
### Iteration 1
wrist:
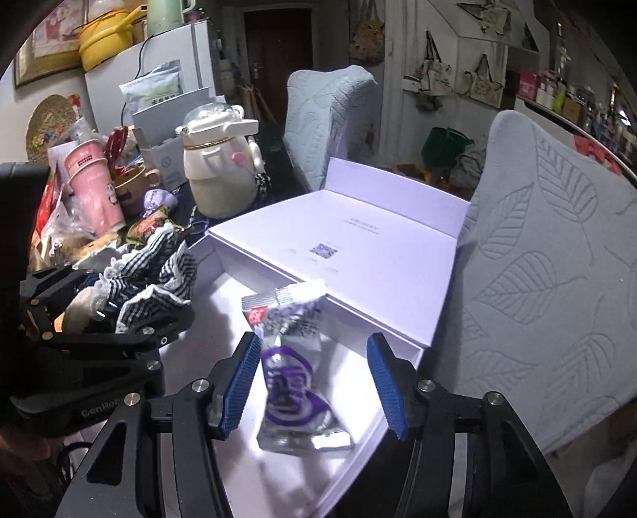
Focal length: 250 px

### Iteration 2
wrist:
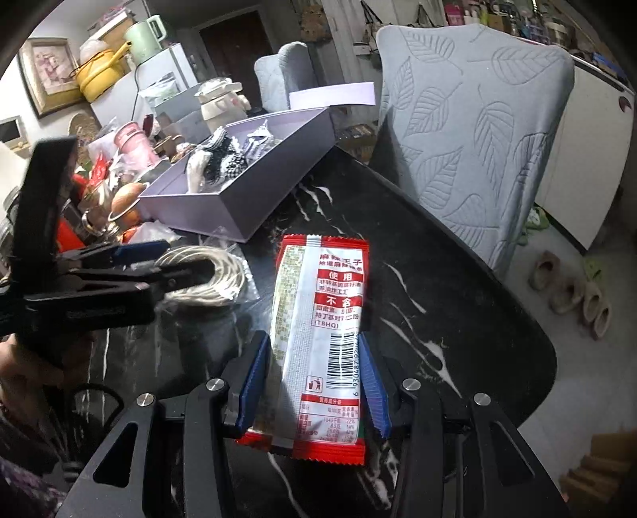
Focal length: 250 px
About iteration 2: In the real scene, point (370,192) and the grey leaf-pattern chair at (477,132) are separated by 27 cm, point to point.
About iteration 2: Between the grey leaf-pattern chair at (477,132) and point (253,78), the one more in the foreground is the grey leaf-pattern chair at (477,132).
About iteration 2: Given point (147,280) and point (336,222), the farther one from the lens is point (336,222).
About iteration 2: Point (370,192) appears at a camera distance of 23 cm.
